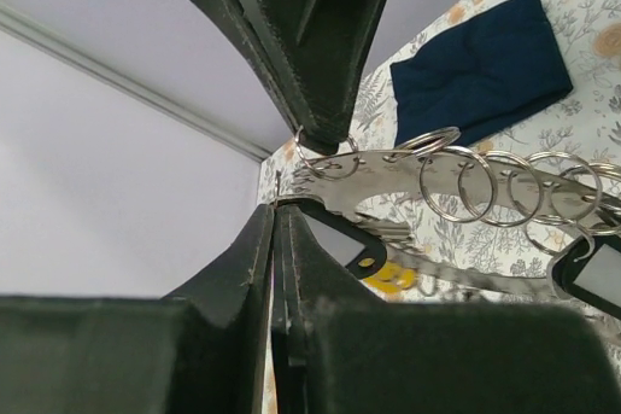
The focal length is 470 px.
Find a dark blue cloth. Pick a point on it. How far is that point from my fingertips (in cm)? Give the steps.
Where the fingertips would meet: pixel (271, 217), depth ~ 14.9 cm
Dark blue cloth: pixel (491, 70), depth ~ 54.2 cm
Forward = object depth - fingertip depth = 54.2 - 14.9 = 39.3 cm
Right of the fingertips ~ 24.5 cm
Down from the fingertips ~ -12.0 cm
Straight-line distance = sqrt(forward**2 + right**2 + down**2) = sqrt(39.3**2 + 24.5**2 + (-12.0)**2) = 47.8 cm
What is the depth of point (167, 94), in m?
0.968
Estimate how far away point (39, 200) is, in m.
0.734
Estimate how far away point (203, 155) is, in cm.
98.8
